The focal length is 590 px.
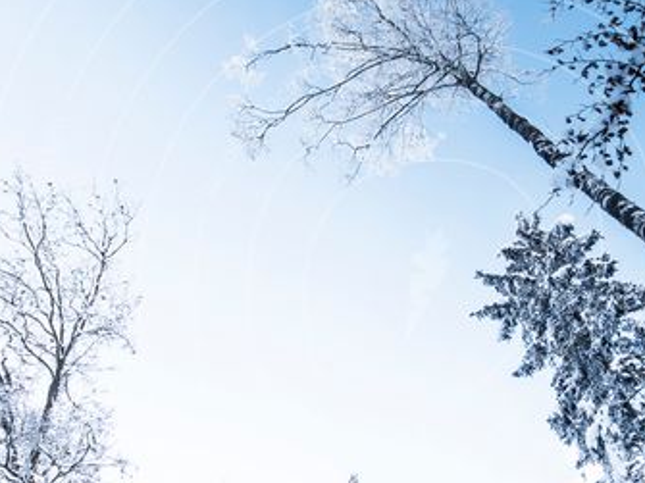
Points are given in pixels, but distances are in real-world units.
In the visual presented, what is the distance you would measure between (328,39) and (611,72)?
17.7 feet

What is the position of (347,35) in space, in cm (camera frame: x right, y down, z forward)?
(49, -264, 844)

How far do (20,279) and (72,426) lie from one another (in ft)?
7.62

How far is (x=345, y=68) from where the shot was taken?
8387 millimetres

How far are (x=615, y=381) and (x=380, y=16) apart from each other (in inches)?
275

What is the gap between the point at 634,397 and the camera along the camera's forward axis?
9.23 meters

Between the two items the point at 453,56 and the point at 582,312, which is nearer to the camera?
the point at 453,56

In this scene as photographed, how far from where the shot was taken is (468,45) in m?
8.07

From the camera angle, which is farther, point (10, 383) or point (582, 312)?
point (582, 312)

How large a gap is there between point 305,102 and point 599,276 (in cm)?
691

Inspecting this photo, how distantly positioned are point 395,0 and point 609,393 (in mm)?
7233

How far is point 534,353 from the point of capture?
11063 millimetres

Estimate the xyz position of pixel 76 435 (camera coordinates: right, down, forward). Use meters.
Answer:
(-2.93, 2.49, 7.64)

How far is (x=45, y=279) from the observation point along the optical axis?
914 centimetres

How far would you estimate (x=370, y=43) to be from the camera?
832cm

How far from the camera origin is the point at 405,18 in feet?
26.9

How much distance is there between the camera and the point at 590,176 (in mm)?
4508

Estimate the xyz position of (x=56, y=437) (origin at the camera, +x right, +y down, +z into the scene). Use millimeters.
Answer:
(-3096, 2461, 7515)

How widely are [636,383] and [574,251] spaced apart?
10.6 ft

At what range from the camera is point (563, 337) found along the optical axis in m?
10.6
